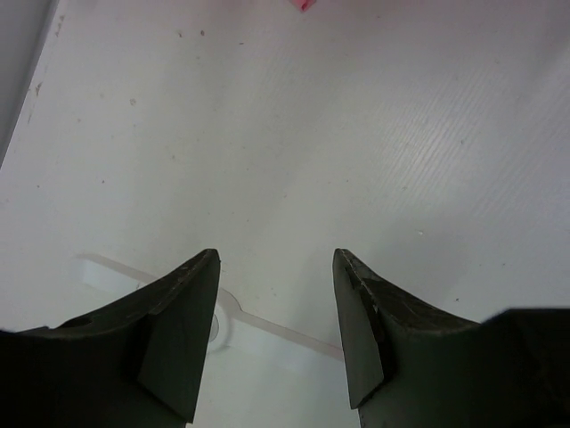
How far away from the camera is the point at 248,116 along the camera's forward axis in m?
0.338

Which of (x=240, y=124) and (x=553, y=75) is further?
(x=240, y=124)

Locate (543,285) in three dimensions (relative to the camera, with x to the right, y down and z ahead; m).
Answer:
(0.194, 0.054, 0.259)

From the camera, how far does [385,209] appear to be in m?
0.296

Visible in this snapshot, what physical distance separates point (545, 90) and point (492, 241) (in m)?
0.116

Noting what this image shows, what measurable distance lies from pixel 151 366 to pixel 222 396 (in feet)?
1.044

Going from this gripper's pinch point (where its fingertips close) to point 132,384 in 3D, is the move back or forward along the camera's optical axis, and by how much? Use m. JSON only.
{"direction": "back", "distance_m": 0.079}

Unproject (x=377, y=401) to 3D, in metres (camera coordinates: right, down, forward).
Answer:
(0.021, 0.044, 0.081)

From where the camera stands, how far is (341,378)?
0.296 metres

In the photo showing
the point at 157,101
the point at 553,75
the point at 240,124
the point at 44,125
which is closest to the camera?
the point at 553,75

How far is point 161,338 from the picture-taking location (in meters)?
0.086

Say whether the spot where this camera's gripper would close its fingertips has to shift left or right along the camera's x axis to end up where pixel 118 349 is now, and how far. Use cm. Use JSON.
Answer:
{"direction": "left", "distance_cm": 2.5}

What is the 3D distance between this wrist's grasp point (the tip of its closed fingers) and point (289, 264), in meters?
0.181

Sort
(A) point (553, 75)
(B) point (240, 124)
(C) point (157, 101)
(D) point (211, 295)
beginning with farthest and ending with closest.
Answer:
(C) point (157, 101) → (B) point (240, 124) → (A) point (553, 75) → (D) point (211, 295)

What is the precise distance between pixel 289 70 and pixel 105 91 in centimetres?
22.2

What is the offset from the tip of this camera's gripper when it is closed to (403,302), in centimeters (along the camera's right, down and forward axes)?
(3.5, 0.6, -6.3)

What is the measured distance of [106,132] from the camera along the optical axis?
399 mm

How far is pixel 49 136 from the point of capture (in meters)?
0.431

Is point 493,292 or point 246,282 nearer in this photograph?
point 493,292

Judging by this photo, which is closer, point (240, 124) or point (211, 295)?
point (211, 295)

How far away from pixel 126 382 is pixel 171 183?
32.2 cm

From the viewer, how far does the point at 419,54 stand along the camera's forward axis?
283 mm

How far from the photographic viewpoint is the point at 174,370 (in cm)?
9.4

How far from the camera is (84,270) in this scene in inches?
15.45

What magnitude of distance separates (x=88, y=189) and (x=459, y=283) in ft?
1.322

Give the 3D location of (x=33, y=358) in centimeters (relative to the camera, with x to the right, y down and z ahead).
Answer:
(-3.5, 2.0, 4.8)

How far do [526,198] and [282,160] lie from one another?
0.199m
